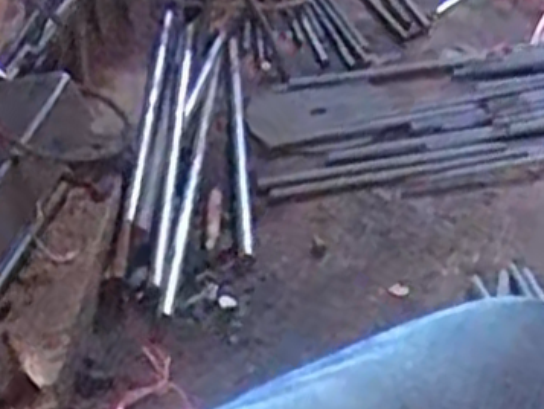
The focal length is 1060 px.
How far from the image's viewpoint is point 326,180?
1.366m

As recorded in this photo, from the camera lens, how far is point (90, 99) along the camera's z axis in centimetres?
146.1

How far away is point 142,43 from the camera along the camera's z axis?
1.662 metres

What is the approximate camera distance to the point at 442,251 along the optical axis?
4.148ft

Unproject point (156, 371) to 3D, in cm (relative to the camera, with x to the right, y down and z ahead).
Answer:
(-11.9, 17.2, 109.4)

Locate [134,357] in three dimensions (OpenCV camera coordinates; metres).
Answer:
(-0.145, 0.162, 1.123)

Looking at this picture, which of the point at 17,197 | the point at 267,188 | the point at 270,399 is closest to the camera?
the point at 270,399

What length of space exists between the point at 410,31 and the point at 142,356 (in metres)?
0.922

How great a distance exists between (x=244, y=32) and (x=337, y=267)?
26.01 inches

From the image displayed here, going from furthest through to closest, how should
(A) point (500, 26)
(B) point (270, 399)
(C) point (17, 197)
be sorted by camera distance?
(A) point (500, 26) → (C) point (17, 197) → (B) point (270, 399)

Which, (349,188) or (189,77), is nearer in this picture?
(349,188)

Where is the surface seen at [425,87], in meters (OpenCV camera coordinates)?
(0.234, -0.177, 1.612)

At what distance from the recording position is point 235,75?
5.540ft

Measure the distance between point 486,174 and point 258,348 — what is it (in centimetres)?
42.1

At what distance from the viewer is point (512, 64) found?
61.74 inches

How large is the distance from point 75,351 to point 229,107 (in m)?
0.561

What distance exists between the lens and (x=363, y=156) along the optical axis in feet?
4.680

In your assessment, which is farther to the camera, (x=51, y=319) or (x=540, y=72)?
(x=540, y=72)

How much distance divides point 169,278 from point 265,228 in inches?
5.98

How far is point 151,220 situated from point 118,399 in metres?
0.328

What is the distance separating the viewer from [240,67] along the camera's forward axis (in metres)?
1.700

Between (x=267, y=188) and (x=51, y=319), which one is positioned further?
(x=267, y=188)

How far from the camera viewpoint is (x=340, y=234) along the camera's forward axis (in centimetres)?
128.2
